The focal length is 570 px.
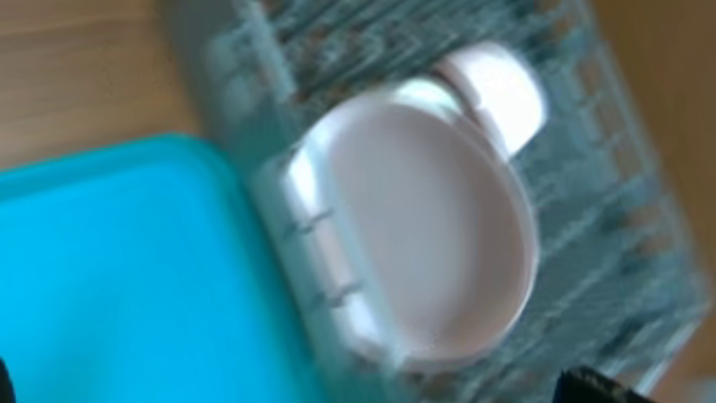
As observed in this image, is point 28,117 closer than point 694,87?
Yes

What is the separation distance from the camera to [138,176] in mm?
385

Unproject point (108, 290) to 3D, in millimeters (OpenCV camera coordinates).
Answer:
(-163, 59, 352)

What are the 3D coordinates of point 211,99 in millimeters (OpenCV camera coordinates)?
(-110, -76, 412)

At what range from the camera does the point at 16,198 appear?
0.327m

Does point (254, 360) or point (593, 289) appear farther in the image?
point (593, 289)

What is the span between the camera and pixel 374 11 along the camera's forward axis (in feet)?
1.794

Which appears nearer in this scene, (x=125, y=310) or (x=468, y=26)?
(x=125, y=310)

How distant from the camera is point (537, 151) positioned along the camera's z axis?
0.674m

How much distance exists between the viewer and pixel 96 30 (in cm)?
39.1

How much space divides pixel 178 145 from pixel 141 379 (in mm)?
163

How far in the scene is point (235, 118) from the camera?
402 mm

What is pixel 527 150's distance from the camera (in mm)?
660

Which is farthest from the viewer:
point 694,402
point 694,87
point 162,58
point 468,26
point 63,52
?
point 694,402

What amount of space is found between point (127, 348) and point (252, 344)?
9.5 cm

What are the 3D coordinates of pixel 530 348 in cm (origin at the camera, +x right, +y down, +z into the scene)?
(16.6, 14.3, 57.9)

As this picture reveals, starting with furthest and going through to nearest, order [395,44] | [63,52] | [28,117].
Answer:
[395,44] → [63,52] → [28,117]

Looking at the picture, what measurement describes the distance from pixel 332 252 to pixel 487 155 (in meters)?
0.145

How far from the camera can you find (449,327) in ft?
1.372

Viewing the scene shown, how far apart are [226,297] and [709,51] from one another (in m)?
0.668

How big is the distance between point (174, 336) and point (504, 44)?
1.678 feet

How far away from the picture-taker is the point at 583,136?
0.729 meters

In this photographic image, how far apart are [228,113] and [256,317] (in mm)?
153
